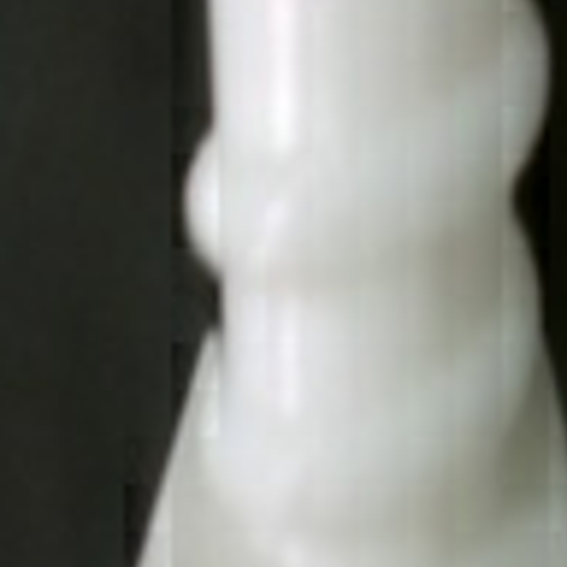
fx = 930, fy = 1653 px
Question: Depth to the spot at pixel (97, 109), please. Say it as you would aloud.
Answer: Nine centimetres

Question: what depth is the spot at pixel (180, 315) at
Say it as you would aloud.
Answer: Nine centimetres

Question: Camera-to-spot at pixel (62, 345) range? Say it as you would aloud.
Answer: Nine centimetres

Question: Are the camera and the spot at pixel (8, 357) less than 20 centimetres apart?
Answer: Yep

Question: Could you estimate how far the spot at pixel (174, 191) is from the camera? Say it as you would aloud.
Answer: Nine centimetres

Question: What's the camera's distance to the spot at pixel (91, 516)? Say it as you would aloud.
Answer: Ten centimetres

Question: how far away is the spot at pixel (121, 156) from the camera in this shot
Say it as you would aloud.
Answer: Nine centimetres

